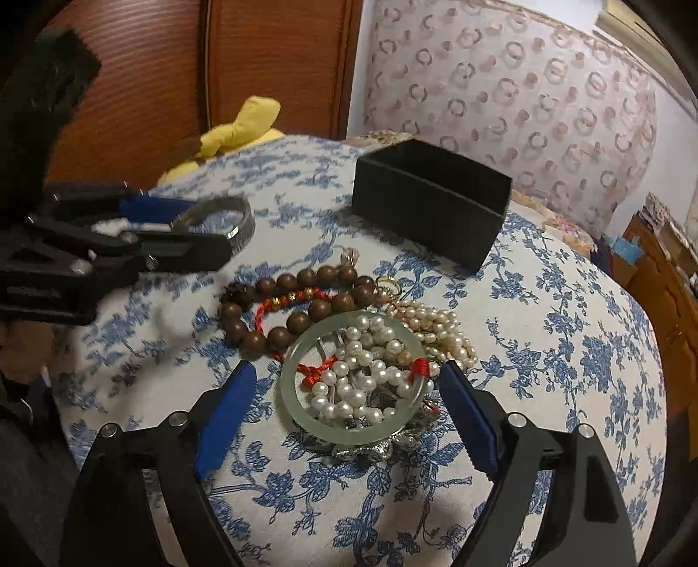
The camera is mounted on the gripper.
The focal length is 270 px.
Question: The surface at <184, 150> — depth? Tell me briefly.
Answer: 18.3 inches from the camera.

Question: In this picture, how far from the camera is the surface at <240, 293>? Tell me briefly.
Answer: I'd estimate 5.9 inches.

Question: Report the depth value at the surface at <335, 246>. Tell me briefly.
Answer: 8.3 inches.

